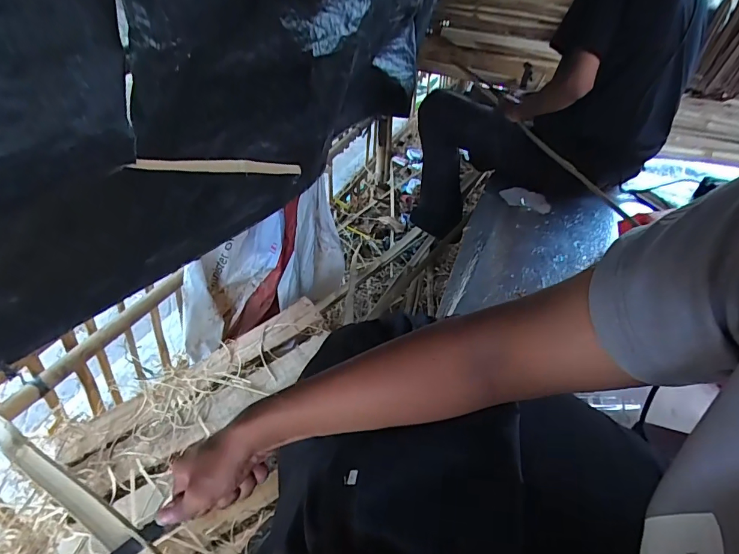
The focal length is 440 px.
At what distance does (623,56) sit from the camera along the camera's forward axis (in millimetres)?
923

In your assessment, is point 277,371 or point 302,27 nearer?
point 302,27

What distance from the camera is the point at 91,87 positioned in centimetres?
52.4

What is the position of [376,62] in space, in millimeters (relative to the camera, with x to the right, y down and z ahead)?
(21, -663, 1358)

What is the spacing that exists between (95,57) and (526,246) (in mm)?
804

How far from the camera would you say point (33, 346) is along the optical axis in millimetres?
688

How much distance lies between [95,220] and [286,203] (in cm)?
48.4

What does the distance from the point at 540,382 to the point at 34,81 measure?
0.599 m

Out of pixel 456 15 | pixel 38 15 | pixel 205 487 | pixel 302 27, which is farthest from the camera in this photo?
pixel 456 15

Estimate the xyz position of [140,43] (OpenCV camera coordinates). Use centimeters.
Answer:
(-28.2, -28.7, 54.0)

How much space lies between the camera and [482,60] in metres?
1.625

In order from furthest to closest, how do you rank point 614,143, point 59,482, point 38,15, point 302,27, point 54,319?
point 614,143 → point 302,27 → point 54,319 → point 59,482 → point 38,15

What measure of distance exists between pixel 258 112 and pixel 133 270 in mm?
377

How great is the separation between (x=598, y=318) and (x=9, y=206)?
632mm

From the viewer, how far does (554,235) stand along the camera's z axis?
969 millimetres

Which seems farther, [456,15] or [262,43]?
[456,15]

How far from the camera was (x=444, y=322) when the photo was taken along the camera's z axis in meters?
0.413

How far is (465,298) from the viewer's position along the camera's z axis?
2.742 feet

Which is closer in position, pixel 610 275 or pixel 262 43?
pixel 610 275

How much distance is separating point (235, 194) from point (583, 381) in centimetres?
75.4

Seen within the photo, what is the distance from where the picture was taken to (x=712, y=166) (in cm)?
128.7

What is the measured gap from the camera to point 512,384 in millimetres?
379

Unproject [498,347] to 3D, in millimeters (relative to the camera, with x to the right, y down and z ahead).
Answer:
(111, 60, 377)
